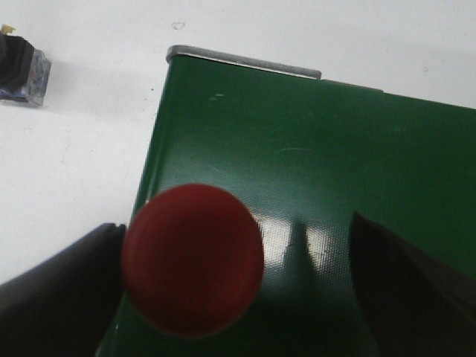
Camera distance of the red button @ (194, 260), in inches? 3.7 inches
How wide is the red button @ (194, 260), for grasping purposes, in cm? 3.7 centimetres
